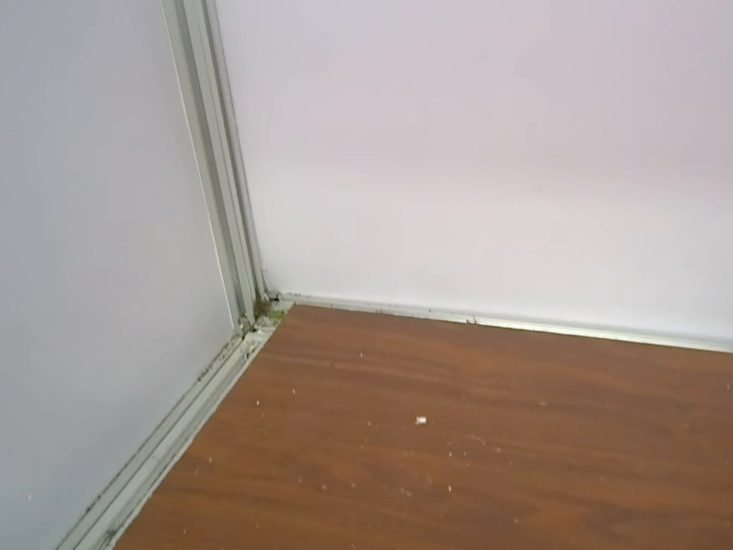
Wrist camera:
How much farther from the camera is pixel (718, 28) than pixel (482, 482)? Tell me briefly.
Answer: Pixel (718, 28) sits 5.9 cm further back.
Pixel (598, 548) and pixel (564, 70): which one is nearer to the camera? Tell me briefly.
Answer: Pixel (598, 548).
How far is pixel (623, 478) from where the picture was taken? Tell me briefly.
Answer: Roughly 31.4 cm.
Estimate depth: pixel (116, 322). Tell me briefly.
Answer: Its depth is about 38.0 cm.
distance from camera to pixel (206, 181)? Tell me briefly.
Answer: The depth is 46.5 cm.
